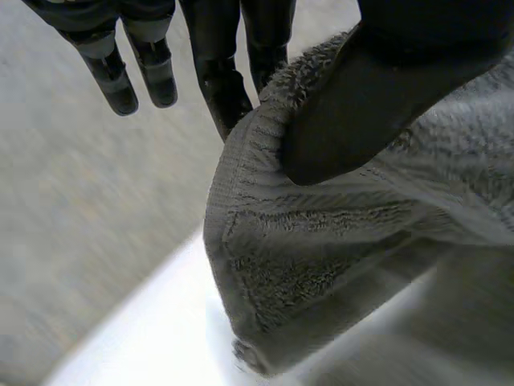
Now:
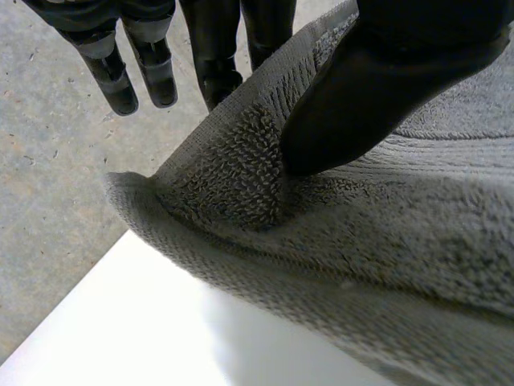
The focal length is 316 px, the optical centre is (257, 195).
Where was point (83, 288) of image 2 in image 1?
[134, 304]
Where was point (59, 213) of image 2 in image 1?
[118, 235]
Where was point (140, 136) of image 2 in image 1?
[192, 170]
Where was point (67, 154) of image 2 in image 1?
[130, 185]
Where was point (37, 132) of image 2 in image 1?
[107, 165]
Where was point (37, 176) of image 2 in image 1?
[104, 203]
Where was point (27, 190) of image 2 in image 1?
[95, 215]
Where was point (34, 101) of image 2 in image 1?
[108, 139]
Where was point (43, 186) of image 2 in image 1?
[108, 212]
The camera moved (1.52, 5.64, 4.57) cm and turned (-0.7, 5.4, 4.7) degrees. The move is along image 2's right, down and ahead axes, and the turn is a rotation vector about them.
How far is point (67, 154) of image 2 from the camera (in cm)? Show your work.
Match in image 1: (130, 185)
Lens distortion: small
With the camera's turn undone = (130, 185) rotated by (0.7, -5.4, -4.7) degrees = (93, 193)
Shift in y = 193 - 154 = 39 px
Pixels from centre = 193 - 195 = -2 px
Depth = (focal length * move down - pixels from centre * move ahead) / shift = (316 * 5.64 - (-2) * 4.57) / 39 = (1782.24 - (-9.14)) / 39 = 1791.38 / 39 = 45.9 cm
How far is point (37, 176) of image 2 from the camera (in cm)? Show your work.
Match in image 1: (104, 203)
Lens distortion: small
With the camera's turn undone = (104, 203) rotated by (0.7, -5.4, -4.7) degrees = (67, 214)
Shift in y = 214 - 176 = 38 px
Pixels from centre = 214 - 195 = 19 px
Depth = (focal length * move down - pixels from centre * move ahead) / shift = (316 * 5.64 - 19 * 4.57) / 38 = (1782.24 - 86.83) / 38 = 1695.41 / 38 = 44.6 cm
